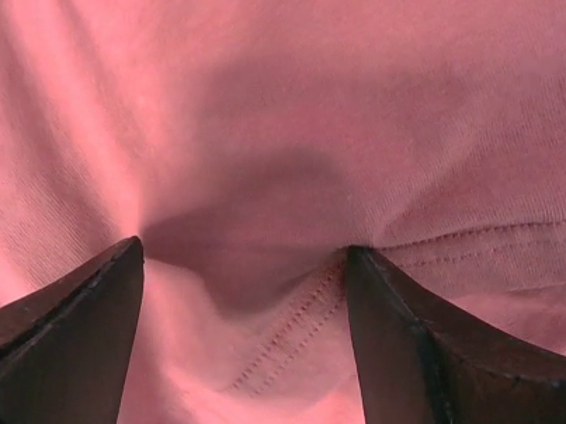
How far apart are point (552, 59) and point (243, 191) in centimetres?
7.3

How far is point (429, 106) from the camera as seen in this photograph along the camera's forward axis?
0.391 ft

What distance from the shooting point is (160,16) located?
11.9 centimetres

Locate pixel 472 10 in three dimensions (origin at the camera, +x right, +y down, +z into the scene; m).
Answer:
(0.038, -0.041, 0.111)

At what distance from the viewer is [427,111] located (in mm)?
120

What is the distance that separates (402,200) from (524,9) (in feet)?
0.155

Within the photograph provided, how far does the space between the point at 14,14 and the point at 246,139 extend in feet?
0.212

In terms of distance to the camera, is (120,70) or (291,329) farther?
(291,329)

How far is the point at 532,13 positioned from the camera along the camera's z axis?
0.362 ft

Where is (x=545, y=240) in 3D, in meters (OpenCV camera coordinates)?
(0.061, 0.007, 0.132)

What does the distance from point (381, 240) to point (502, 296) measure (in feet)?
0.123

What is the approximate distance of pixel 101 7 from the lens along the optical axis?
122 millimetres

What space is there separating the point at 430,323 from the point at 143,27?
0.087 meters

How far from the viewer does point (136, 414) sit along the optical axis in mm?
184

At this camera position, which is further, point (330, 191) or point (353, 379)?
point (353, 379)

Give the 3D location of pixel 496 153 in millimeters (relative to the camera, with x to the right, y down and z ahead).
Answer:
(47, -13, 124)

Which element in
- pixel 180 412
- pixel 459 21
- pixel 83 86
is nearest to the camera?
pixel 459 21

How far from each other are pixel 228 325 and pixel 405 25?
92 mm

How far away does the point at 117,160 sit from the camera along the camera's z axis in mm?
139

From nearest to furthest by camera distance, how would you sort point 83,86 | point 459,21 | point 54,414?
point 54,414
point 459,21
point 83,86

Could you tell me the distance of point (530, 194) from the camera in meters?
0.127

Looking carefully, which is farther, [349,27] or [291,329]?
[291,329]

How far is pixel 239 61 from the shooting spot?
0.120m
